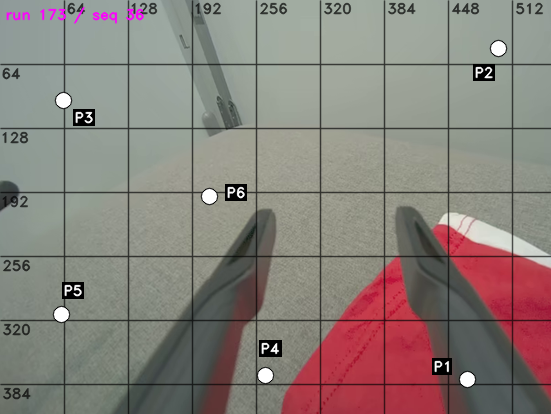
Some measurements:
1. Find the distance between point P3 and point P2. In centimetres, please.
90.6
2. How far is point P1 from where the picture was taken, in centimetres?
5.9
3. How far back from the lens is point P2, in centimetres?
48.9
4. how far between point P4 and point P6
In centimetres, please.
22.5
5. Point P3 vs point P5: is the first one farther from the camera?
Yes
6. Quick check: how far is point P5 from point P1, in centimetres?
33.4
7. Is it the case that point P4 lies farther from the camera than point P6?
No
